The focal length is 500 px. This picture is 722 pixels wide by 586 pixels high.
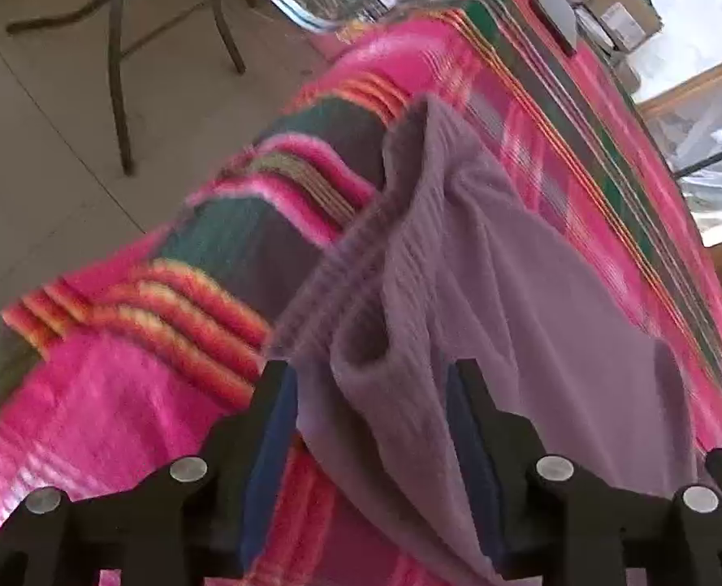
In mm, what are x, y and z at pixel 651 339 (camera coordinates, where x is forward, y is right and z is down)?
(334, 221, 41)

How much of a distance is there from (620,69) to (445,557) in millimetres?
1351

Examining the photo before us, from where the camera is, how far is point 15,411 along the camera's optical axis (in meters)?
0.108

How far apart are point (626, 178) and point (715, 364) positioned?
339mm

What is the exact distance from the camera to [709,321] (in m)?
0.603

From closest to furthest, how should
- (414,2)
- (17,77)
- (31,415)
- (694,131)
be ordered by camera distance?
(31,415)
(414,2)
(17,77)
(694,131)

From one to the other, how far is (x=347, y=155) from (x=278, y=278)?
0.212 feet

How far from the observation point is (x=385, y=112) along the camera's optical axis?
0.219 metres

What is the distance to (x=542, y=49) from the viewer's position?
1.291 ft

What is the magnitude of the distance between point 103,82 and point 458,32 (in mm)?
811

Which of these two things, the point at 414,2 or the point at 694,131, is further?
the point at 694,131

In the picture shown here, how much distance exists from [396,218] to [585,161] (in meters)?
0.283

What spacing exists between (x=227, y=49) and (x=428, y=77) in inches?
36.81

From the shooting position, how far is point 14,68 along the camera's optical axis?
0.693m

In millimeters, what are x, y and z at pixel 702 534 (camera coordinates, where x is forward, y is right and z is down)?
(56, 51, 38)

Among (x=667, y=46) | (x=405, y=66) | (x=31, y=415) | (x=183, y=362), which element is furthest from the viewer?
(x=667, y=46)

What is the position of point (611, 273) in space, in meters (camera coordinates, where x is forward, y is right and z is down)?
(0.354, 0.195, -0.011)

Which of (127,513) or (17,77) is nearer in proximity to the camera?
(127,513)

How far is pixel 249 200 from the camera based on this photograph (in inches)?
6.53

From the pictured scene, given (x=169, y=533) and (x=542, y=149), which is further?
(x=542, y=149)

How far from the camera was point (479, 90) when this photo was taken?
0.291 m

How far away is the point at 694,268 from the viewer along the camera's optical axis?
60.1 cm

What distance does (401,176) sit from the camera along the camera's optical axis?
19.2cm
